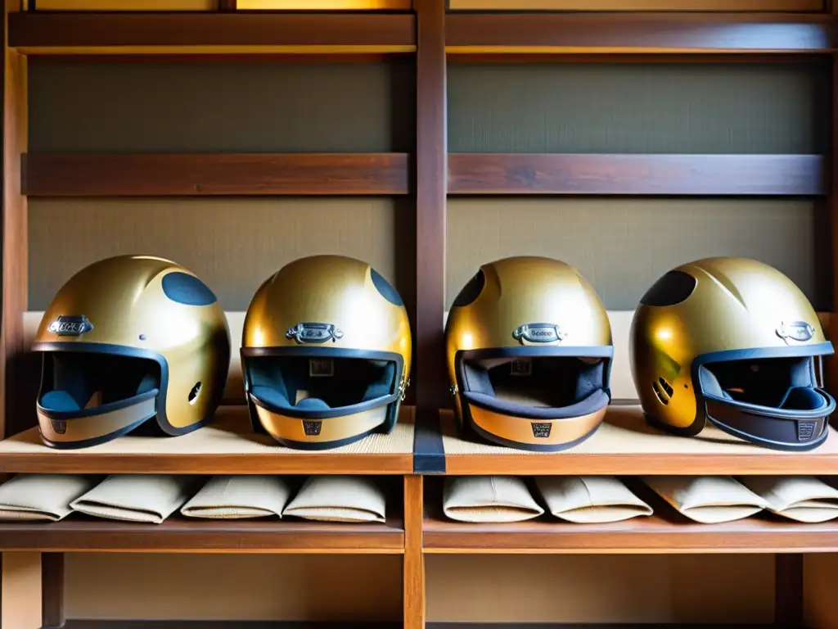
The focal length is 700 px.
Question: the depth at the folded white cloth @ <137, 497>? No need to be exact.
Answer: 40 inches

